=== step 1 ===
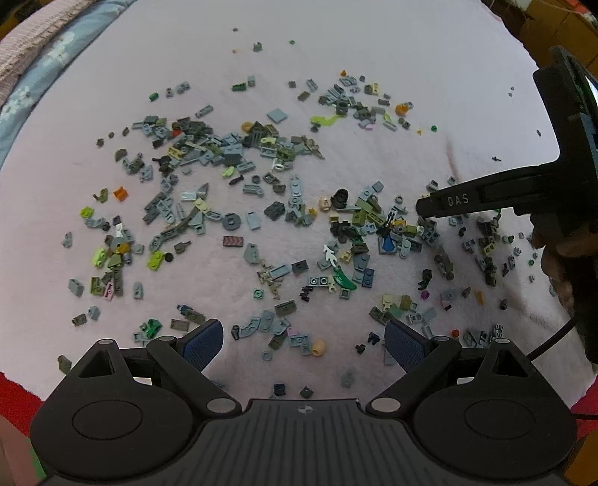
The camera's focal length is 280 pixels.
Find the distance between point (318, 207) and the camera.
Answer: 24.9 centimetres
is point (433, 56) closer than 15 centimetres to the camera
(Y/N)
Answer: N
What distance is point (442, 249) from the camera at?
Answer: 24.9 centimetres
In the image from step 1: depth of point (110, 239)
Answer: 21.8 centimetres
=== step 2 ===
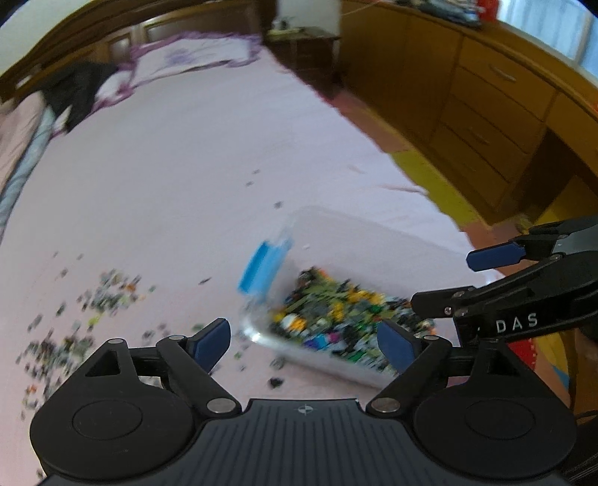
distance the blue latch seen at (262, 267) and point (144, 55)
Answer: 170.1 centimetres
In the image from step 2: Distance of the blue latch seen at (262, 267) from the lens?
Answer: 35.1 centimetres
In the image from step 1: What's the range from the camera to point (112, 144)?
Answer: 25.2 centimetres
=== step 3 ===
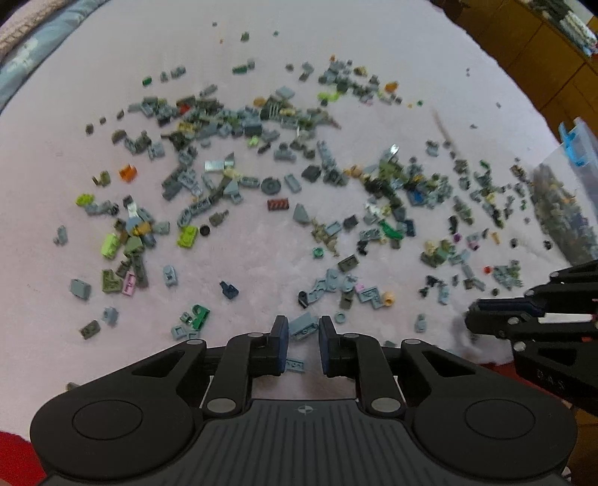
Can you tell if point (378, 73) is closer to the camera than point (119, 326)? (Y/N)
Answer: N
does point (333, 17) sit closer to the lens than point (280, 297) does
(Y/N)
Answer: N
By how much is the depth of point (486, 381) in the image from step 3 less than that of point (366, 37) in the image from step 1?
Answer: 29.6 centimetres
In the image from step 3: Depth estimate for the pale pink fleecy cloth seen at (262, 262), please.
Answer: 19.7 centimetres
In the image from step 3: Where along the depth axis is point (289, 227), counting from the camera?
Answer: 21.2 centimetres
